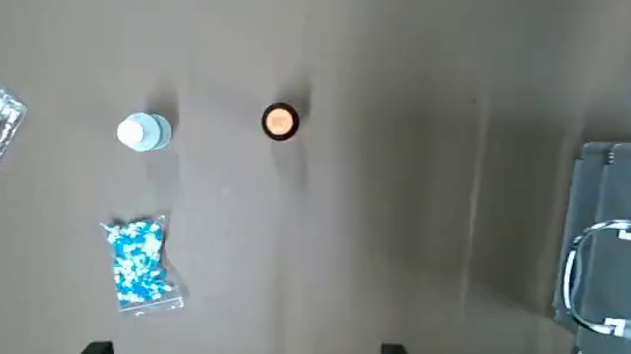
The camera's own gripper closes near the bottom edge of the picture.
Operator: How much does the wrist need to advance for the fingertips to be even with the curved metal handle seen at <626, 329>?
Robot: Approximately 25.9 centimetres.
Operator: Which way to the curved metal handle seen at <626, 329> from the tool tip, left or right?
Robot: Pretty sure it's right.
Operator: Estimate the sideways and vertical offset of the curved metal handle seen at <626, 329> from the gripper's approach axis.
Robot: The gripper should go 33.5 centimetres to the right and 9.9 centimetres down.
